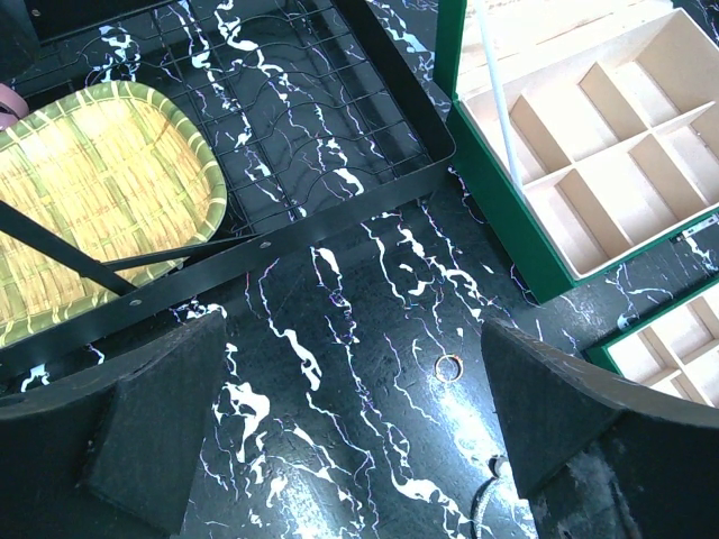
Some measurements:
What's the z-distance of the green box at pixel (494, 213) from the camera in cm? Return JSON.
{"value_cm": 36.2}
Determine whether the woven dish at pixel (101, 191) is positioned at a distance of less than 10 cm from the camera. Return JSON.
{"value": false}
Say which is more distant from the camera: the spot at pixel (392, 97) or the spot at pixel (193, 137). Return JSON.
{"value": "spot at pixel (392, 97)"}
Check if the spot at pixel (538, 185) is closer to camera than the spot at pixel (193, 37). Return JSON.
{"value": true}
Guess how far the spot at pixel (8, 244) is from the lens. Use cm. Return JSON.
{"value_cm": 31.4}
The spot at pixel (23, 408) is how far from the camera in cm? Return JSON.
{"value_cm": 6.8}
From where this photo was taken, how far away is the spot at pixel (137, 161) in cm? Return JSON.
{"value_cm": 34.7}
